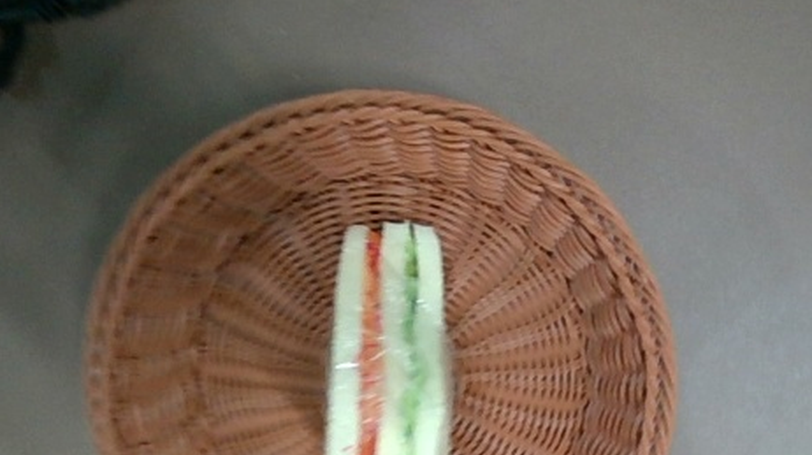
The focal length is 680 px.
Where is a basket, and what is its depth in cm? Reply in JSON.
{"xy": [538, 339], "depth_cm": 37.7}
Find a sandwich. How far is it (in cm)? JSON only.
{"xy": [387, 382], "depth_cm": 30.6}
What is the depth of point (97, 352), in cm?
33.1
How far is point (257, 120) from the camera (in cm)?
31.0
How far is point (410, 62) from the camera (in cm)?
36.4
